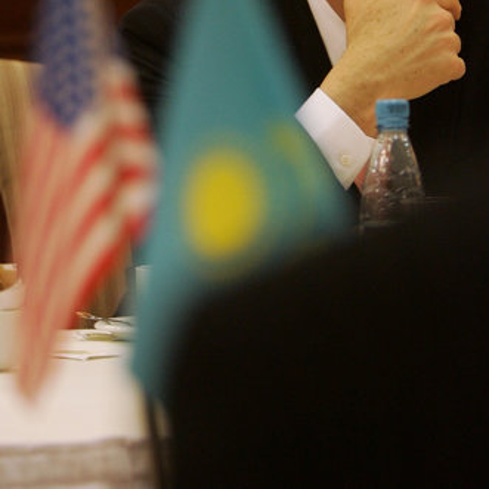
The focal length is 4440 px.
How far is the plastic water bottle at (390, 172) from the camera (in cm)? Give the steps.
Opposite edges: (387, 99), (387, 225)
True span: about 12.8 cm
Apparent span = 225 - 99 = 126 px
Distance from the camera = focal length * true span / apparent span = 4440 * 12.8 / 126 = 451.0 cm
